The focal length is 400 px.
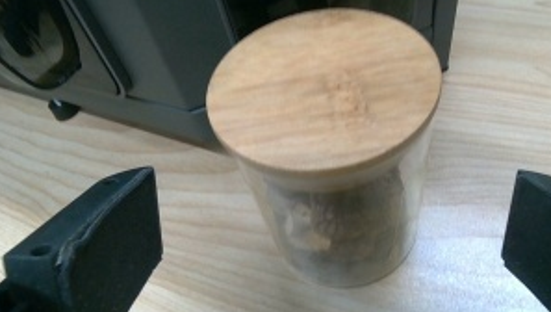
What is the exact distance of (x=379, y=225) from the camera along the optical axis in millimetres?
130

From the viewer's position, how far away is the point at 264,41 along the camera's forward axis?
5.16 inches

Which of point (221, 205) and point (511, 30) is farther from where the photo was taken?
point (511, 30)

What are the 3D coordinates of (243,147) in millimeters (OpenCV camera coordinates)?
(-8, -2, 105)

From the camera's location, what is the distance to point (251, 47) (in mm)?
131

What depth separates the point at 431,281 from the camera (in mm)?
160

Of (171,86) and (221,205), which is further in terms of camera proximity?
(221,205)

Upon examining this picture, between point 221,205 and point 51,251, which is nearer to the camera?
point 51,251

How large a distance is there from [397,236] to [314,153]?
0.066 metres

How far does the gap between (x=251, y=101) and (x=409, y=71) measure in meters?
0.045

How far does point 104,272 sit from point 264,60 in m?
0.078

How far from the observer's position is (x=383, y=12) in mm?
177

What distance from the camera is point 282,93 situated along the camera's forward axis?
0.114 m

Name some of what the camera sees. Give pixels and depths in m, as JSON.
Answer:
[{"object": "flat round bamboo lid", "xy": [325, 88], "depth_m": 0.112}]

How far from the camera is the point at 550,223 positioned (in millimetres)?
75

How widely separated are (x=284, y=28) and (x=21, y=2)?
0.384 ft

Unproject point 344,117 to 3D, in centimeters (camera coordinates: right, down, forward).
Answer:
(1.8, -1.0, 10.4)

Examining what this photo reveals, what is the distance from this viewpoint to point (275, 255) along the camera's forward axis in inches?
7.14
